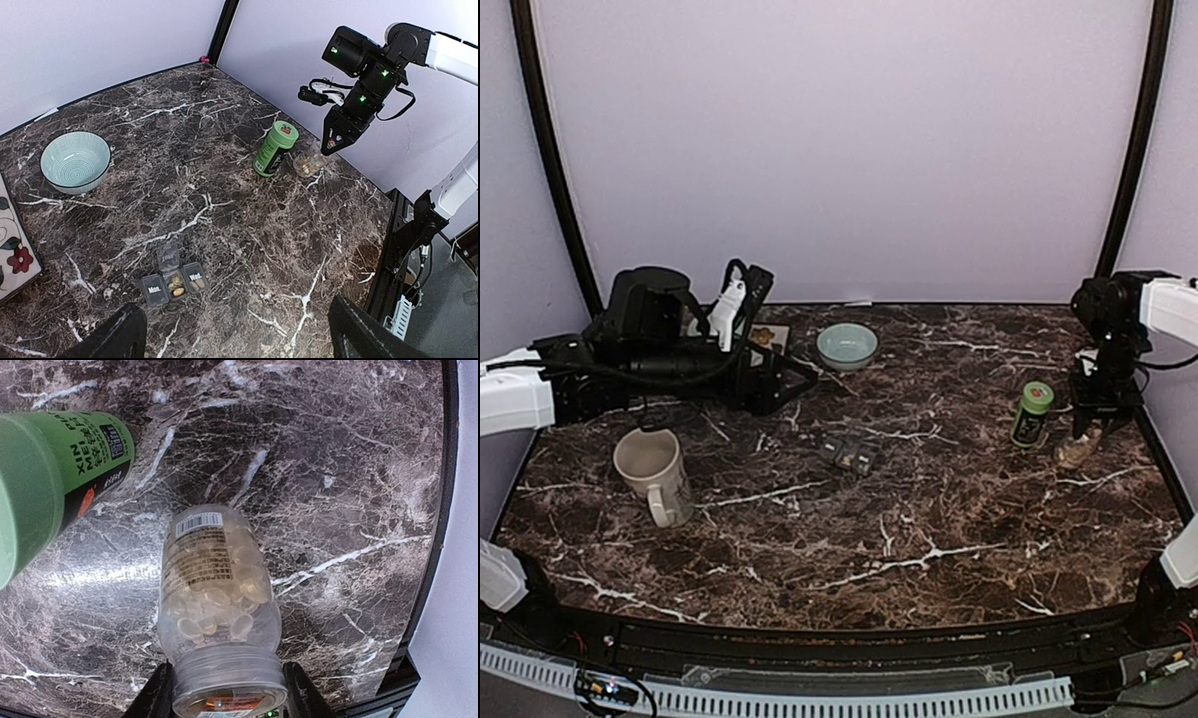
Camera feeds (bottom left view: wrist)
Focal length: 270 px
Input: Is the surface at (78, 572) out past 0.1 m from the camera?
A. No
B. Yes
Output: B
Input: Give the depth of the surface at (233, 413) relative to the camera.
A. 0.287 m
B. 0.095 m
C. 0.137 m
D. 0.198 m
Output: C
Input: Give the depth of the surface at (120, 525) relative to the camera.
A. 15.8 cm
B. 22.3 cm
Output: A
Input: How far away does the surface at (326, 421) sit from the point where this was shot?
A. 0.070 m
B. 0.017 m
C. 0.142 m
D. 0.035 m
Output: C
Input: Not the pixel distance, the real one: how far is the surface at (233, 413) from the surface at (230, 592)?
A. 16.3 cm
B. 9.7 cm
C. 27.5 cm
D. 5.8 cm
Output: B
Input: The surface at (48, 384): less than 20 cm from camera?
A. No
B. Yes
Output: B
